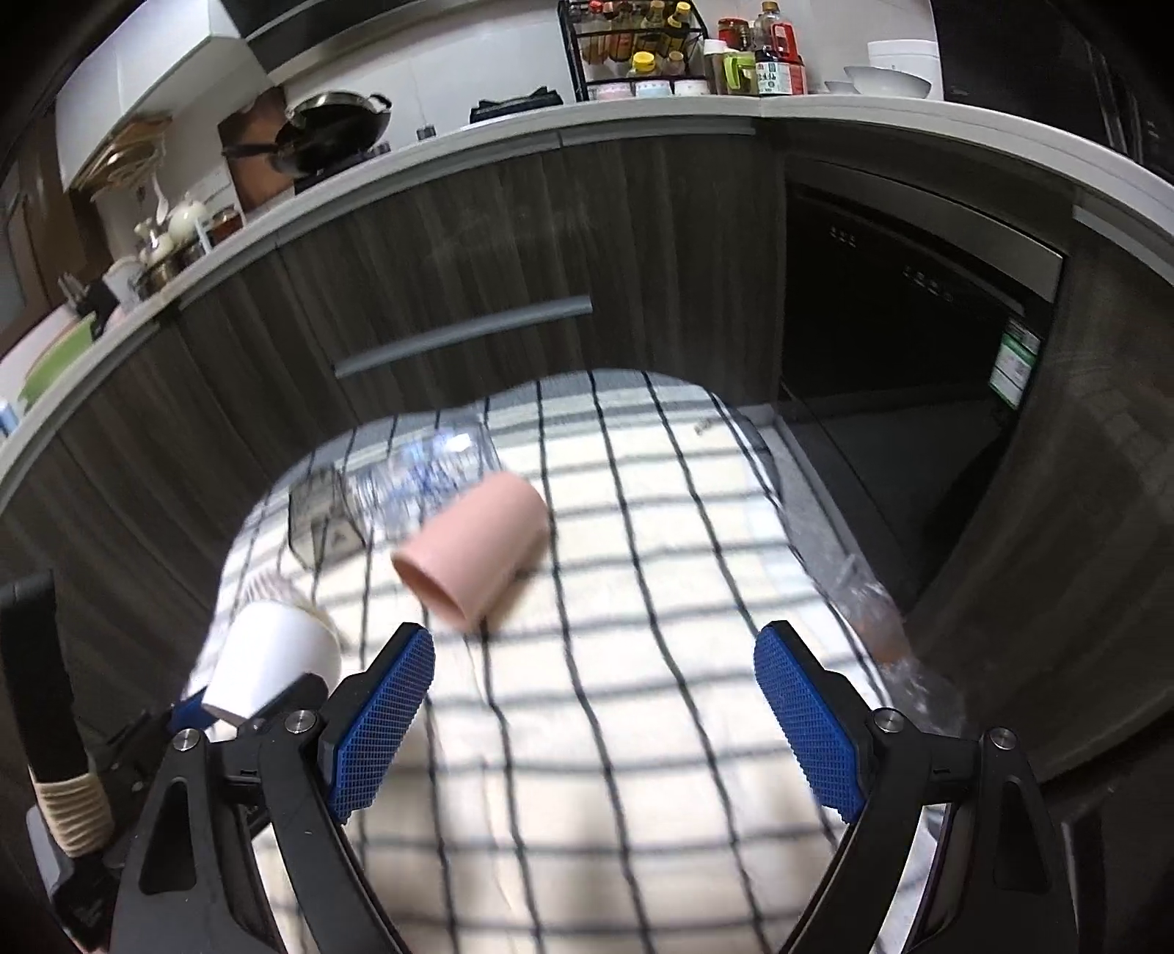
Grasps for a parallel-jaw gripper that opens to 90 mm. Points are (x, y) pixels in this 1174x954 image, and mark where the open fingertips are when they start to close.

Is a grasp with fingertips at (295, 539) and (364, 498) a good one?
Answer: Yes

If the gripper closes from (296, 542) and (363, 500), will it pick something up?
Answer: Yes

